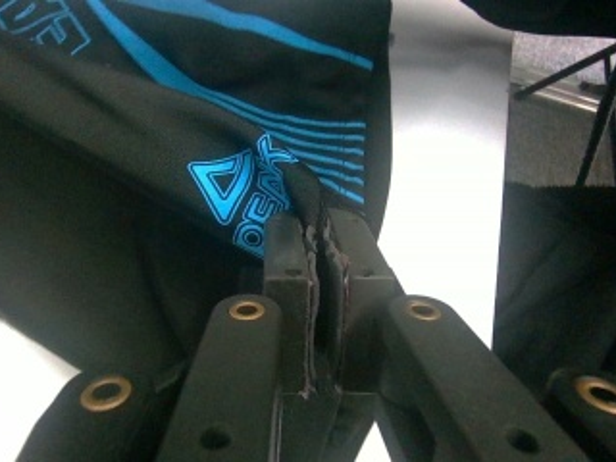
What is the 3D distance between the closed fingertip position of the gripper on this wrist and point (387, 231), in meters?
0.104

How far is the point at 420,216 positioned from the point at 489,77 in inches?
4.52

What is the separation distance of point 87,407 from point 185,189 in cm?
11.9

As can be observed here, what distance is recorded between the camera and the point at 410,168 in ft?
0.749

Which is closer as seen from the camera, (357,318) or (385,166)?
(357,318)

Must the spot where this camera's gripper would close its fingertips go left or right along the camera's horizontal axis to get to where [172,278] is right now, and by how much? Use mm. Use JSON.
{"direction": "left", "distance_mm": 56}

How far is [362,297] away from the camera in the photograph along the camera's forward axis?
0.266ft

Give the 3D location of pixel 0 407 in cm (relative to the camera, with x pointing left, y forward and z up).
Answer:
(11.8, 15.0, -6.8)

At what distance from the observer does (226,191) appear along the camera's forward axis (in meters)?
0.163

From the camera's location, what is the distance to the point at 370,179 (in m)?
0.214

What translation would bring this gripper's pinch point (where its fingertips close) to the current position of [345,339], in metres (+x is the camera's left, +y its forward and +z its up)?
(-0.008, -0.032, -0.014)

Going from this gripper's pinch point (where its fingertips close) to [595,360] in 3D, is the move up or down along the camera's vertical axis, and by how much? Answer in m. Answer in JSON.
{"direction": "down", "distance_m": 0.053}

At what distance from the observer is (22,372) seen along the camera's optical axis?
156mm

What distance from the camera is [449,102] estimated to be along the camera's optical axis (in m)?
0.253

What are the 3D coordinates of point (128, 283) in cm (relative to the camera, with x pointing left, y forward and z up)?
(7.5, 16.8, -2.2)

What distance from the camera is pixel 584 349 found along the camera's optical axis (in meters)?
0.209

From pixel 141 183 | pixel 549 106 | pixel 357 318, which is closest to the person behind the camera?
pixel 357 318

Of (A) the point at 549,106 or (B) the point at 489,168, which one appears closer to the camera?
(B) the point at 489,168

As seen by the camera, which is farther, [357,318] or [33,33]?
[33,33]

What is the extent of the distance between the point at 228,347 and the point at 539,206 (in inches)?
11.38

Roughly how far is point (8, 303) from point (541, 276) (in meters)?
0.270

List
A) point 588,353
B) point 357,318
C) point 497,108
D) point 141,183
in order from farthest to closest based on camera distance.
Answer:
point 497,108 > point 588,353 > point 141,183 > point 357,318

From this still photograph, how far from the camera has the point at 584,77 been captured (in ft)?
3.648

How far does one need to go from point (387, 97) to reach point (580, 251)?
0.496 feet

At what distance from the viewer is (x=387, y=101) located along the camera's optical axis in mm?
241

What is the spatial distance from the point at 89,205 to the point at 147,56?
0.102 m

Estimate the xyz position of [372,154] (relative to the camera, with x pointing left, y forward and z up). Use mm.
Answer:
(-33, 222, 40)
